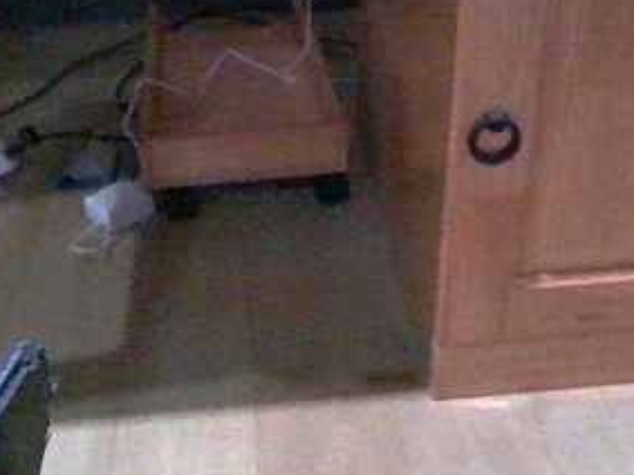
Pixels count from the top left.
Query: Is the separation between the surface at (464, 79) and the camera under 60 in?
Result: yes
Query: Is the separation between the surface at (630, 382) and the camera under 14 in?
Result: no
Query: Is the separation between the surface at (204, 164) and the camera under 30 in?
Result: no
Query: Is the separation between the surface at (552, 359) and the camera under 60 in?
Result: yes
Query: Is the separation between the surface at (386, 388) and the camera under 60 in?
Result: yes
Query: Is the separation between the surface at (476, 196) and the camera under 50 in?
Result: yes
